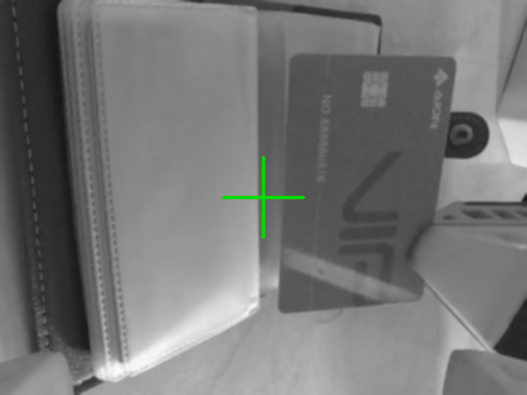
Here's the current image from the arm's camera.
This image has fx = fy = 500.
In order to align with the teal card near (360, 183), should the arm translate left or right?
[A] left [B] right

[B]

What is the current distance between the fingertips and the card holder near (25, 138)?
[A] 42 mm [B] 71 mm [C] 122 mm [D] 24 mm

[B]

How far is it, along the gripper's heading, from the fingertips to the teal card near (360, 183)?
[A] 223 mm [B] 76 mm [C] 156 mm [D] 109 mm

[B]

